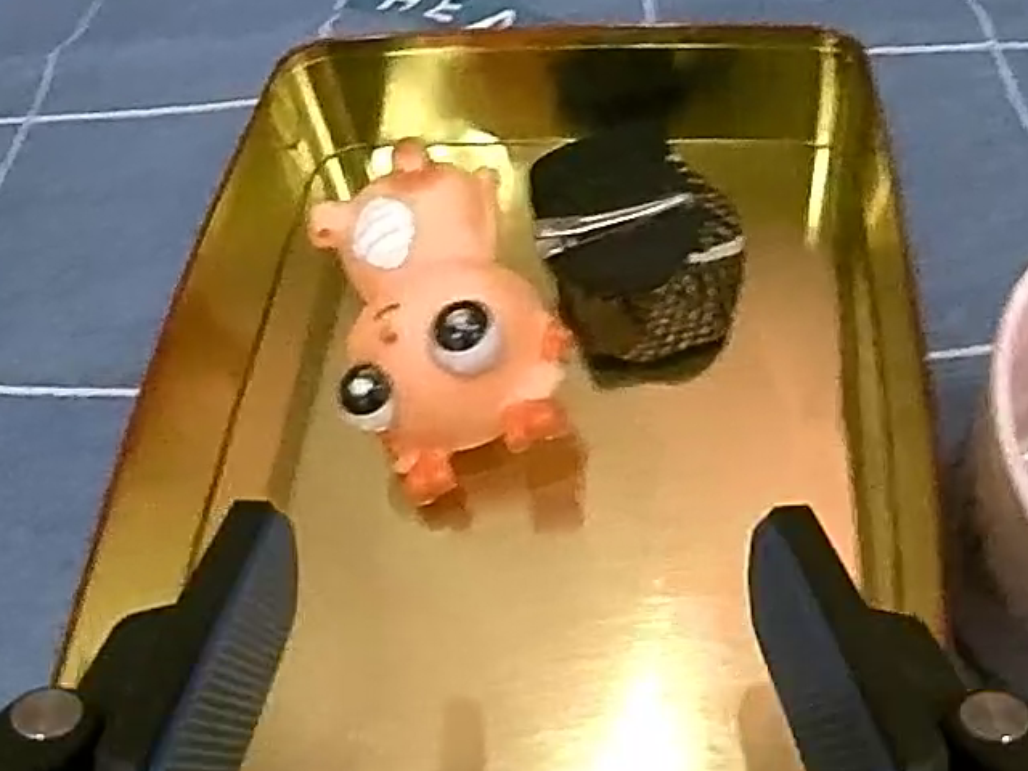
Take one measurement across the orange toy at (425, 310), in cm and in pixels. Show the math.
Physical size ~ 7.2 cm
Opposite edges: (365, 189), (489, 440)
Size in the image = sqrt((489 - 365)**2 + (440 - 189)**2) = 280 px
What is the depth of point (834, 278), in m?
0.269
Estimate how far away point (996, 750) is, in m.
0.068
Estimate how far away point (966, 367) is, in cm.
24.6
